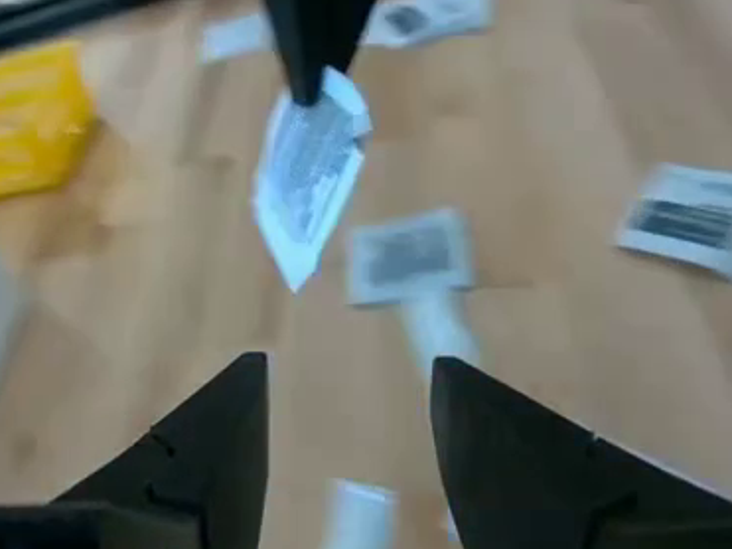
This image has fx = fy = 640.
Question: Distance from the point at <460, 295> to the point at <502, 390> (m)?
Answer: Roughly 0.201 metres

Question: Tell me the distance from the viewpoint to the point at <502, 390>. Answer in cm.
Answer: Roughly 9.4 centimetres

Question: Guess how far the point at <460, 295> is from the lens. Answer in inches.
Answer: Roughly 11.5 inches

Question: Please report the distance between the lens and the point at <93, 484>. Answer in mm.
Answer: Roughly 61 millimetres

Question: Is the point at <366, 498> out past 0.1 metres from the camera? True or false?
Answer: True

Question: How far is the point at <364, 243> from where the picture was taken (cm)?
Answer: Roughly 32.8 centimetres

